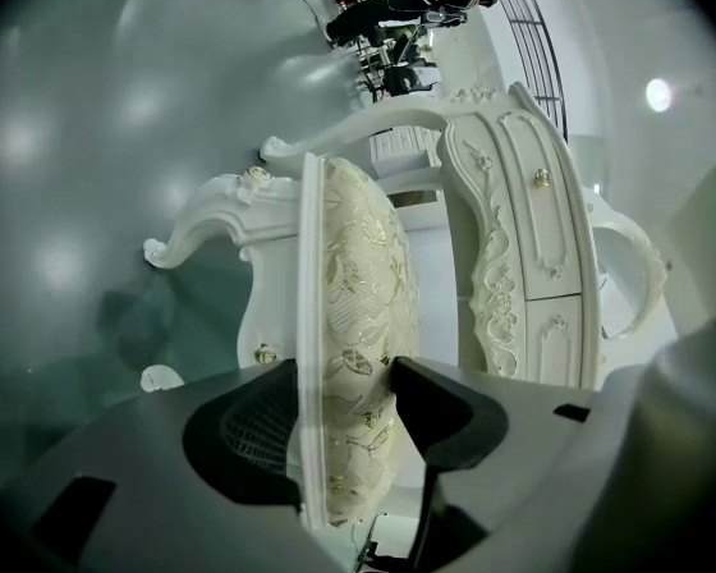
(1) i need the depth for the spot at (487,235)
Give it in centimetres.
Solution: 29.7 cm
(2) Determine whether the spot at (246,160) or the spot at (325,301) is closer to the camera.
Solution: The spot at (325,301)
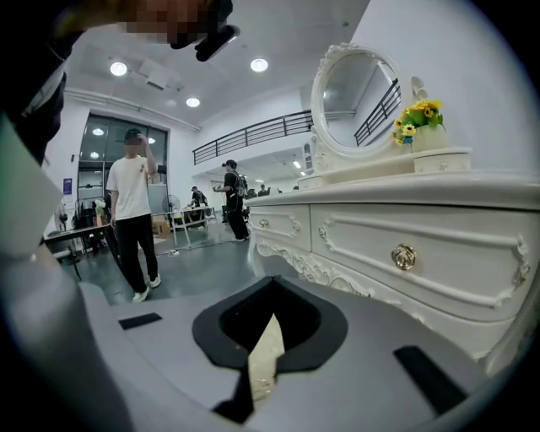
(3) i need the depth for the spot at (233,153)
Give it in centimetres.
Solution: 461.8 cm
(4) Determine whether the spot at (353,219) or the spot at (386,156) is closer to the camera.
Solution: The spot at (353,219)
